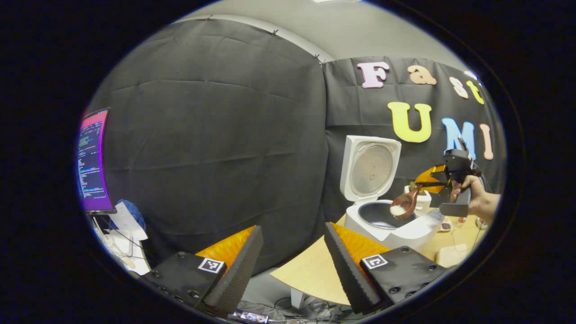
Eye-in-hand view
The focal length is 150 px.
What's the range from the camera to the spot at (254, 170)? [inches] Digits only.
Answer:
28.4
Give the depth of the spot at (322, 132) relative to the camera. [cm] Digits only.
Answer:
113.0
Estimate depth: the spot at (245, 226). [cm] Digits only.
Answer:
69.2
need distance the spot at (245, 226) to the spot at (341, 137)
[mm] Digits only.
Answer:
984
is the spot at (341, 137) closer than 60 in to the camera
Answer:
Yes.
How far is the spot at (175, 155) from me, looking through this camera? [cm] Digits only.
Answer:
42.5
